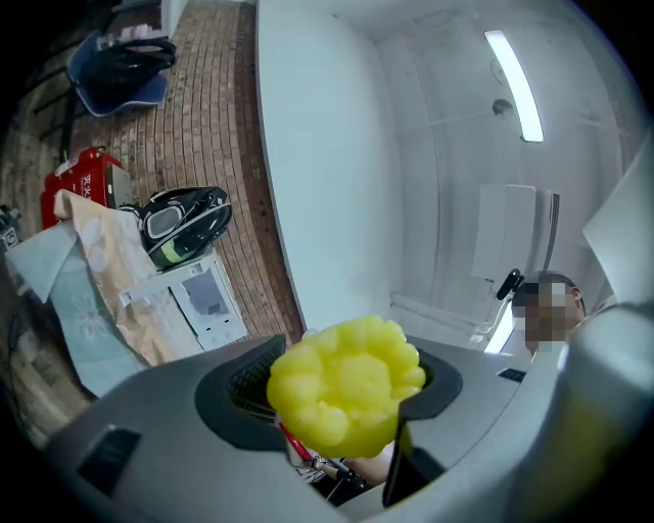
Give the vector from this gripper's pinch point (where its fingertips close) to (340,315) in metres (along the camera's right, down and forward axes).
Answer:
(0.111, 0.489, 1.355)

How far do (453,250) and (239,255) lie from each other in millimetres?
2278

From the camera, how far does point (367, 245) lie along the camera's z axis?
1497mm

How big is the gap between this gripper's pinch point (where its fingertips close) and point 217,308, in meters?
0.890

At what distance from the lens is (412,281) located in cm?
209.4

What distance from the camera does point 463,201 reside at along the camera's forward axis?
4.423 feet

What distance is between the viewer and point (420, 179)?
5.016ft

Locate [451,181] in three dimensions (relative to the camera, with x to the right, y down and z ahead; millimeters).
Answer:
(1371, -885, 1351)

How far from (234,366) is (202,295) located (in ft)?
3.241

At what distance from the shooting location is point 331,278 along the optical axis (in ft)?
4.199

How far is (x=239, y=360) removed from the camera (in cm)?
6.8

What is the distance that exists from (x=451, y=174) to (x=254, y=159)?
1909 millimetres

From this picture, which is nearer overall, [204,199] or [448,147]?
[204,199]

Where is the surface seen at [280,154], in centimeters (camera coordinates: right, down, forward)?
(-28.9, -63.3, 79.8)

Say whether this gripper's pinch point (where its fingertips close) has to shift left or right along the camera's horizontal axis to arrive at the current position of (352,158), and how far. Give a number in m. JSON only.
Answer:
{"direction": "right", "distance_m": 0.185}

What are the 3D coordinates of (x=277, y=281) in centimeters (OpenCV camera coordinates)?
(-38.5, 16.1, 112.1)

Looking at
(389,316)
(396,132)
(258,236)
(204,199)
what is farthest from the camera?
(389,316)

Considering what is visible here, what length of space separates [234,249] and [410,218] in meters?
1.937

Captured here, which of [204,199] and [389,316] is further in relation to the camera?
[389,316]

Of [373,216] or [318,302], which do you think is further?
[373,216]

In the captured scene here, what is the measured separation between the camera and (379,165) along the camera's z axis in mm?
1373

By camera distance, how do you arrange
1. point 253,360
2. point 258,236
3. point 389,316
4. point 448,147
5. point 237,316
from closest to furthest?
point 253,360 → point 237,316 → point 258,236 → point 448,147 → point 389,316

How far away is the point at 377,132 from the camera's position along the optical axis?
125.8cm

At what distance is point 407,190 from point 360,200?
2.850ft

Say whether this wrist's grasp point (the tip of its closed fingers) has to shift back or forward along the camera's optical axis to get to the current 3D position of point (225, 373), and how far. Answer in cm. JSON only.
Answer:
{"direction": "back", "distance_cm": 5.4}

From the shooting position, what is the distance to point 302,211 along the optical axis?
3.233ft

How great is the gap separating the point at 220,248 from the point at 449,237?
2.315m
